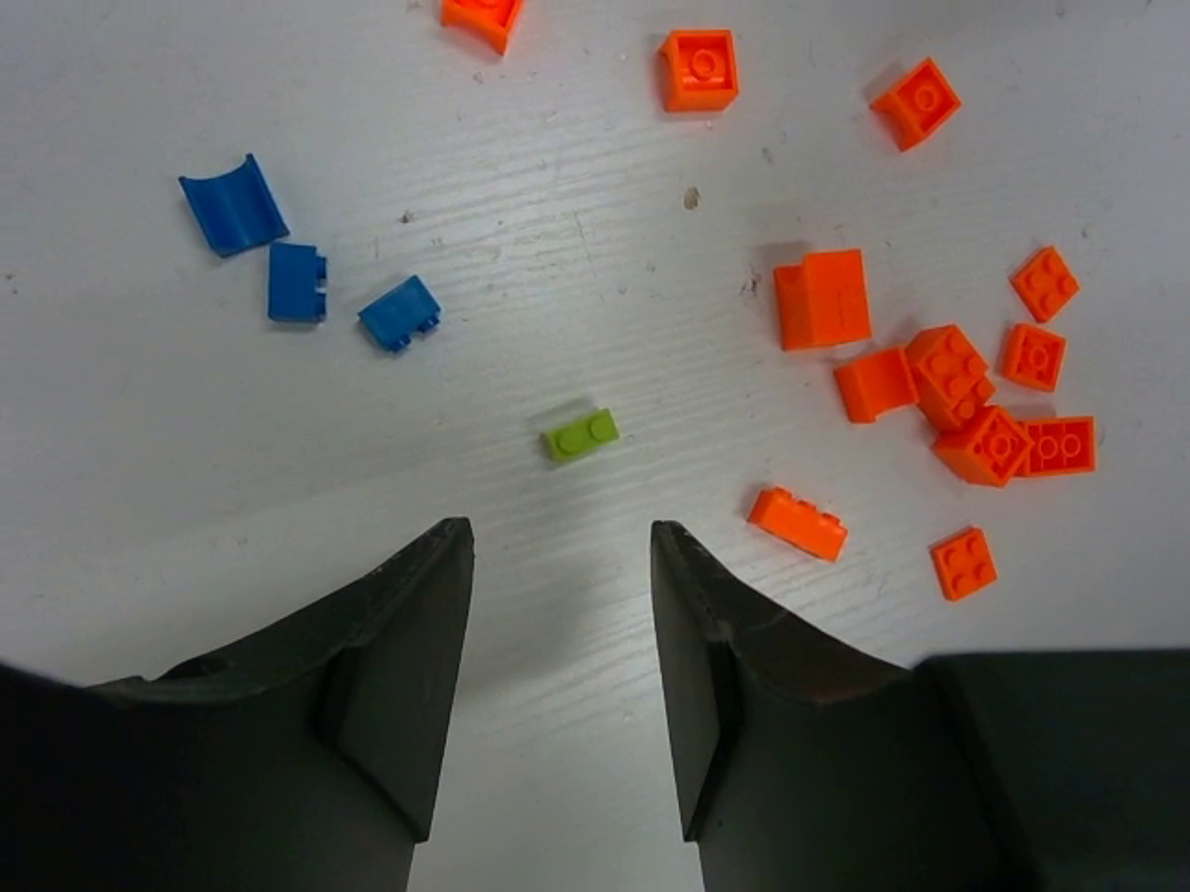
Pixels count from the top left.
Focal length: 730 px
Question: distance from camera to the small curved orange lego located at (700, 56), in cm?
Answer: 17.5cm

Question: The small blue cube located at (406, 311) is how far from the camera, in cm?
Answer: 16.1cm

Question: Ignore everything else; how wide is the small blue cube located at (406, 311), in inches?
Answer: 0.4in

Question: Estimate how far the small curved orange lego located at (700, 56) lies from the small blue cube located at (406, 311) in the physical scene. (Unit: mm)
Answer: 94mm

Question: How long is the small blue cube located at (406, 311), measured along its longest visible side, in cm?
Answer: 1.6cm

